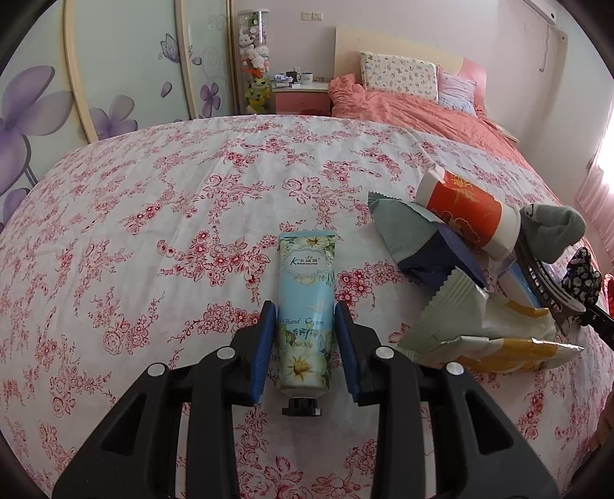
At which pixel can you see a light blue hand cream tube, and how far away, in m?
(307, 276), 0.124 m

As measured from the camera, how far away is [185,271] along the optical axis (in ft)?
0.477

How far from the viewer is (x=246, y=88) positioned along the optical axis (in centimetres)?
166.9

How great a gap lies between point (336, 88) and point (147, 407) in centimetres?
182.8

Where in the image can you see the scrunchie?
[581,275]

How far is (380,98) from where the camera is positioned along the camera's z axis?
4.304 ft

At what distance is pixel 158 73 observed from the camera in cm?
77.2

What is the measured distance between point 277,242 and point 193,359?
0.311 feet

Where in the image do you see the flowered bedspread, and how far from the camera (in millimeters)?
(153, 230), 169 millimeters

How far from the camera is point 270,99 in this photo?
5.561ft

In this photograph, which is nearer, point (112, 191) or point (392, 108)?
point (112, 191)

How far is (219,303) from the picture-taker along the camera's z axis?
13.3cm

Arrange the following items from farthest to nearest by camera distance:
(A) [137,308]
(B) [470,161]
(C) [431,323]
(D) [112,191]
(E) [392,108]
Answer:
(E) [392,108], (B) [470,161], (D) [112,191], (A) [137,308], (C) [431,323]

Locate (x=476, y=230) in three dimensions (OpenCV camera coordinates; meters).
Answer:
(0.117, -0.014, 0.132)

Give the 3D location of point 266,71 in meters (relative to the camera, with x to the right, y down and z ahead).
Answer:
(-0.328, -1.507, 1.552)

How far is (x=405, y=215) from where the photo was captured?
0.147 m

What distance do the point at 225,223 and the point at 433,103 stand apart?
2.038 m

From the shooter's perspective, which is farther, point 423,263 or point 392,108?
point 392,108

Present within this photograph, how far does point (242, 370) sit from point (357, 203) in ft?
0.523

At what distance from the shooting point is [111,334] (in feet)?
0.361
